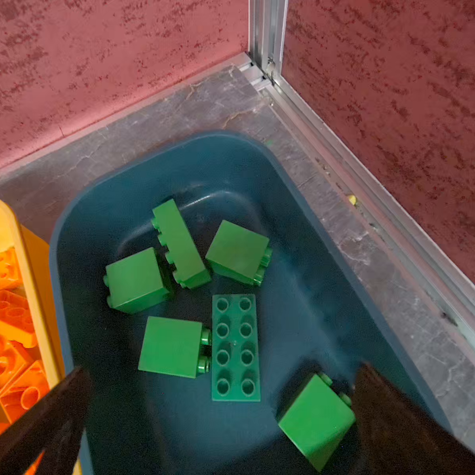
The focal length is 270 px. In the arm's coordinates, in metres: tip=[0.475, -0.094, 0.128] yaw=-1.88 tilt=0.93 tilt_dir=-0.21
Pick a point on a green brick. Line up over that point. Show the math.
Green brick: pixel (192, 274)
Going straight down, the gripper lands at: (234, 377)
Gap right in the picture ≈ -0.027 m
Gap up in the picture ≈ 0.063 m
Picture right, in the arm's axes = (cos(yaw), sin(yaw)) = (cos(-1.88), sin(-1.88)) = (-0.304, -0.953)
Picture up, in the arm's axes = (-sin(yaw), cos(yaw)) = (0.953, -0.304)
Move = gap right × picture right + gap up × picture up = -0.027 × (-0.304, -0.953) + 0.063 × (0.953, -0.304) = (0.068, 0.007) m
New position = tip + move = (0.475, -0.094) + (0.068, 0.007) = (0.543, -0.087) m
Length of the move = √(0.068² + 0.007²) = 0.068 m
Already lined up (within 0.02 m)? 0.068 ≥ 0.02, so no
